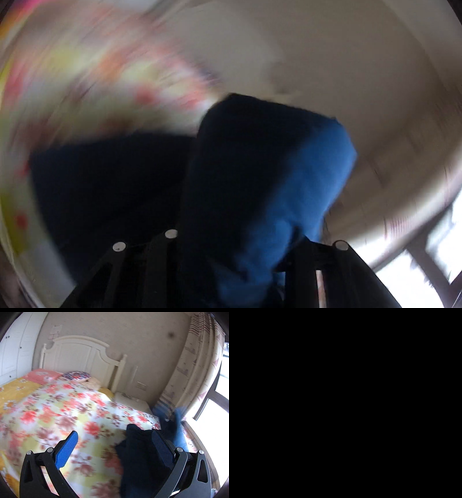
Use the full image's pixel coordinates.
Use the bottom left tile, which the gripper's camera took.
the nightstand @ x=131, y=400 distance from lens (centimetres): 116
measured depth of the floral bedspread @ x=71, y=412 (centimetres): 32
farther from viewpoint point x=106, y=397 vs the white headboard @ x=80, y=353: white headboard @ x=80, y=353
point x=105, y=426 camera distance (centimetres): 39
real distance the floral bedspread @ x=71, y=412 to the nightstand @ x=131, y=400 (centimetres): 93
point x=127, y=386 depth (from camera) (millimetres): 1241
